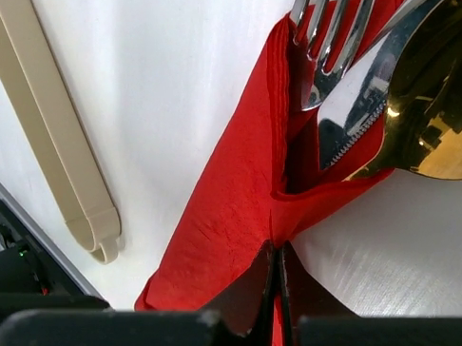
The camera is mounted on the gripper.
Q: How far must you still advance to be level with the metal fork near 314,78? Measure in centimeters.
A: 2.2
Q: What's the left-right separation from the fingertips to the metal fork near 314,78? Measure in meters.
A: right 0.012
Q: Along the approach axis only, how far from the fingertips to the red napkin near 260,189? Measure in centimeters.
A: 1.3
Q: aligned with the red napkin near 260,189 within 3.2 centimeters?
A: yes
